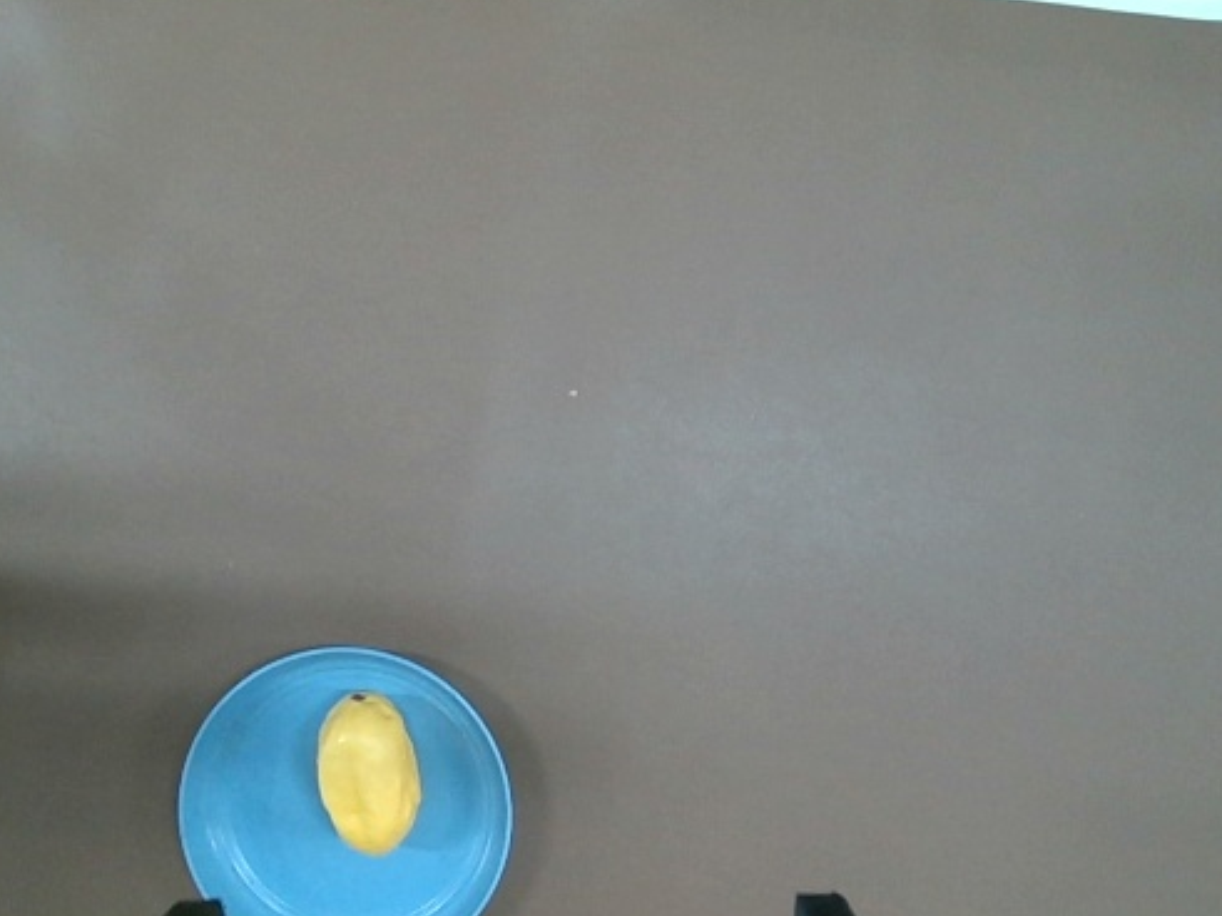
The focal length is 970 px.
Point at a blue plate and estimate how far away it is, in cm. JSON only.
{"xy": [334, 909], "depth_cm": 57.9}
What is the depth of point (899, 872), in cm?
58.1
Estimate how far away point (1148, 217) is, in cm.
56.8
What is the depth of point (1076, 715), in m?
0.58
